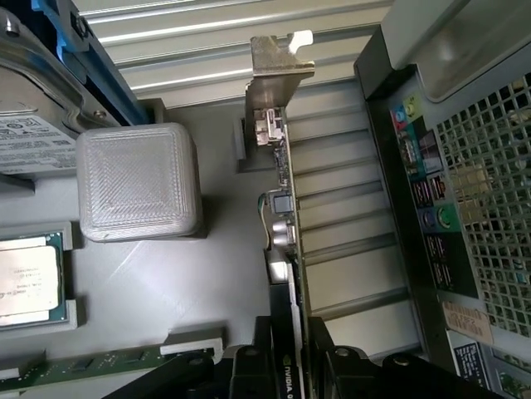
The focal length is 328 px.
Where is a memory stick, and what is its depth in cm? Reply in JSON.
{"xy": [107, 361], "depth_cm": 19.1}
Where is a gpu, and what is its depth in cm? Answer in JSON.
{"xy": [286, 216], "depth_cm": 13.7}
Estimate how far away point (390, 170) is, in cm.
21.6
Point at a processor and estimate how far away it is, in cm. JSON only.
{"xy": [26, 278], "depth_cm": 18.9}
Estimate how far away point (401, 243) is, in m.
0.212
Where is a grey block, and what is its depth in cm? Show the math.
Position in the image: (137, 178)
Edges: (78, 187), (198, 177)
Apparent span = √((198 − 78)² + (187 − 177)²) = 120 px
True span ≈ 2.9 cm
Depth = focal length × true span / apparent span = 328 × 2.9 / 120 = 7.9 cm
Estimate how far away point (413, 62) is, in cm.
18.2
